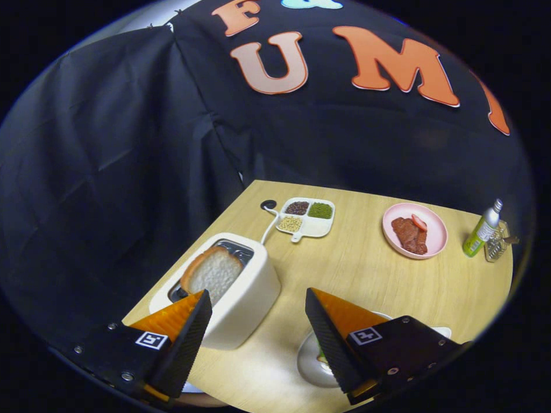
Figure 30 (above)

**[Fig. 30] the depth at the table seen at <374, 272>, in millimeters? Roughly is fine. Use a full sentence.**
The table seen at <374, 272> has a depth from the camera of 371 mm.

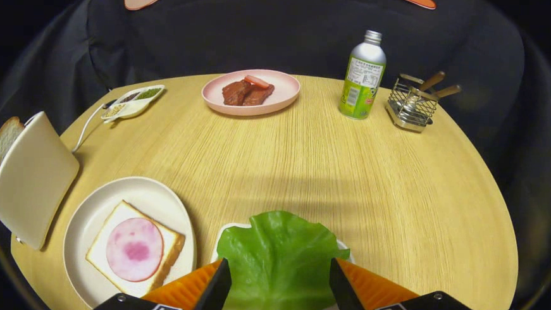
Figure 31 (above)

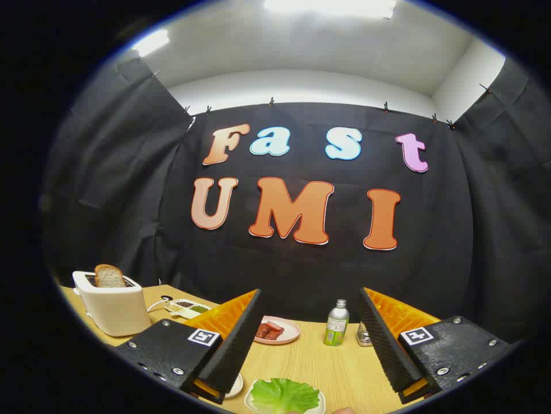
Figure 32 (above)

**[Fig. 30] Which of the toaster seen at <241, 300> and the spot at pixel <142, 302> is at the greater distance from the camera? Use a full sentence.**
Between the toaster seen at <241, 300> and the spot at pixel <142, 302>, the one lying at greater depth is the spot at pixel <142, 302>.

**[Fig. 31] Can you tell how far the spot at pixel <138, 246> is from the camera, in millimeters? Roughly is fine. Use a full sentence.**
Measured from the camera, the spot at pixel <138, 246> is 157 mm away.

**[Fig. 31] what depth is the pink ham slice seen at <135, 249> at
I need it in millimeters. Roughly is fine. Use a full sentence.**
From the lens, the pink ham slice seen at <135, 249> is about 154 mm away.

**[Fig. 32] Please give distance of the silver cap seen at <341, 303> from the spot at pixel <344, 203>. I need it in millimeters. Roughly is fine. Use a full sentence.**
A straight line from the silver cap seen at <341, 303> to the spot at pixel <344, 203> would be 531 mm long.

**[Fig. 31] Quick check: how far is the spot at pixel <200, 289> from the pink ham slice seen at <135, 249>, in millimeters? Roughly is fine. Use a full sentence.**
The real-world distance between the spot at pixel <200, 289> and the pink ham slice seen at <135, 249> is approximately 124 mm.

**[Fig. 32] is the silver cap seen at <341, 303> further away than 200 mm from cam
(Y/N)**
Y

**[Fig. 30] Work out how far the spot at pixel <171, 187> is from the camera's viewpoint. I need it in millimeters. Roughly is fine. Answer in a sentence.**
The distance between the camera and the spot at pixel <171, 187> comes out to 795 mm.

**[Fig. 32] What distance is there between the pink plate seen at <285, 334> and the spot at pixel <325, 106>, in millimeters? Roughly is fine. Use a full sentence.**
The vector from the pink plate seen at <285, 334> to the spot at pixel <325, 106> has a length of 1411 mm.

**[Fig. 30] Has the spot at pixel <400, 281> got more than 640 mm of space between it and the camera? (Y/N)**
N

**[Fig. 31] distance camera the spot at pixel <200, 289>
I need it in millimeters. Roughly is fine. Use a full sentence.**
The camera is separated from the spot at pixel <200, 289> by 86 mm.

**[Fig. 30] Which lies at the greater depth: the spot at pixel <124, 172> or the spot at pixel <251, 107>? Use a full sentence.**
Comparing how far the spot at pixel <124, 172> and the spot at pixel <251, 107> are from the camera, the farther is the spot at pixel <251, 107>.

